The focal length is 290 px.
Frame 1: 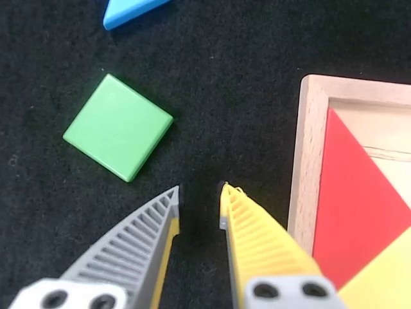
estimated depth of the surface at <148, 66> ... 0.138 m
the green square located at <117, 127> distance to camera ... 0.127 m
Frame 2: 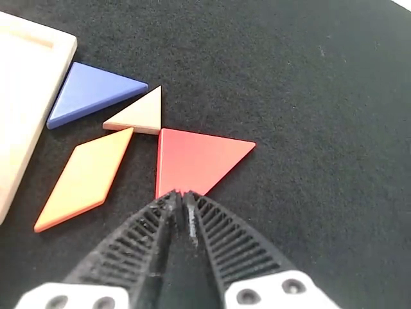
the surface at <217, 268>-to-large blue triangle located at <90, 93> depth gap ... 0.088 m
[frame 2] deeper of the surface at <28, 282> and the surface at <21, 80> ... the surface at <21, 80>
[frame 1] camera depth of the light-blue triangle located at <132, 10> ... 0.131 m
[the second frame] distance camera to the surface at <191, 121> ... 0.196 m
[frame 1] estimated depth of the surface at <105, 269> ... 0.082 m
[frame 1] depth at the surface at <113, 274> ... 0.080 m
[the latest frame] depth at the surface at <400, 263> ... 0.209 m
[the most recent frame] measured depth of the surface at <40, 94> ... 0.166 m
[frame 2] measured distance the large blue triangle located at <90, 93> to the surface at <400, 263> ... 0.242 m
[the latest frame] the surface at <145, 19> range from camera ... 0.217 m
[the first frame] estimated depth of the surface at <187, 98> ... 0.139 m
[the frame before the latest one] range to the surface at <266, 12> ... 0.142 m
